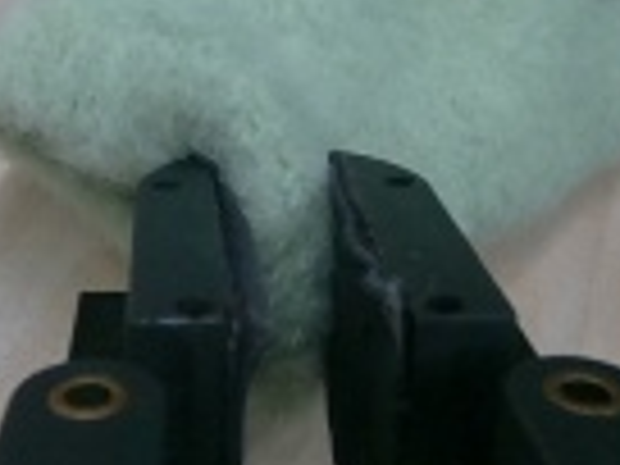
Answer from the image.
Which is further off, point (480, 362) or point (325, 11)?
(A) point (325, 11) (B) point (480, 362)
(A) point (325, 11)
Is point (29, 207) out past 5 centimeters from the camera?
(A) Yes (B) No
(A) Yes
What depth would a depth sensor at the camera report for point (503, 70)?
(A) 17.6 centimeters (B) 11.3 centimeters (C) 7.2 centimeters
(B) 11.3 centimeters
